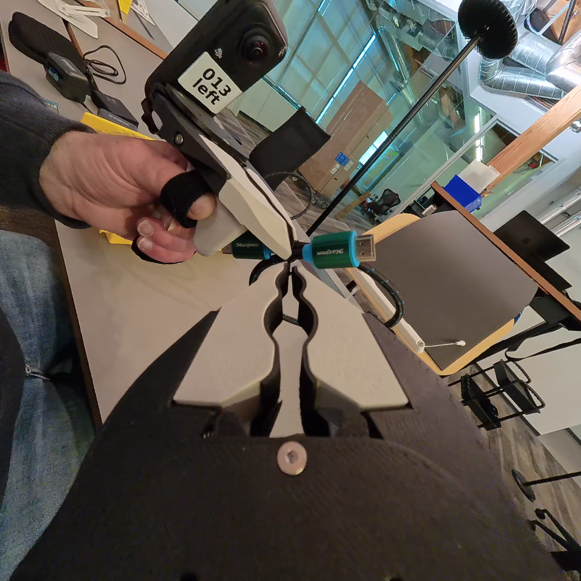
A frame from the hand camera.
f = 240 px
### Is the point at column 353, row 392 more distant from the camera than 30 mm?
yep

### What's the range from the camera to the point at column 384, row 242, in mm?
564

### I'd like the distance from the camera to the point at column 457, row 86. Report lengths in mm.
3410

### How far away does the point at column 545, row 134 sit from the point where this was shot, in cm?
204.0

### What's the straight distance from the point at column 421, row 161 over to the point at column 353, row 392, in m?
5.809

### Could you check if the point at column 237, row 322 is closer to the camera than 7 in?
yep

